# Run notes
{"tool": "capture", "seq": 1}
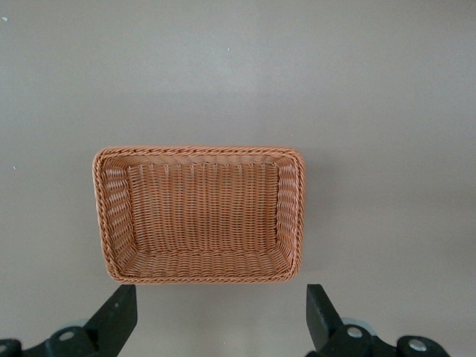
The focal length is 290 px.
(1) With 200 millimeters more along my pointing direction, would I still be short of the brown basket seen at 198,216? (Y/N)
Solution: Y
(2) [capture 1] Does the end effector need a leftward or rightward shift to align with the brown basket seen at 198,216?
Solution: Left
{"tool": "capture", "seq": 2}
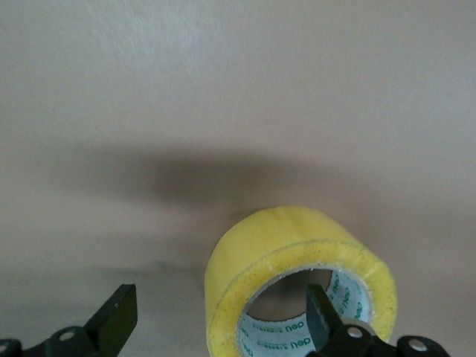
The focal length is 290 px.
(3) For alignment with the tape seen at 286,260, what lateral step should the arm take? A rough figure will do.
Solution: 32 millimeters to the right
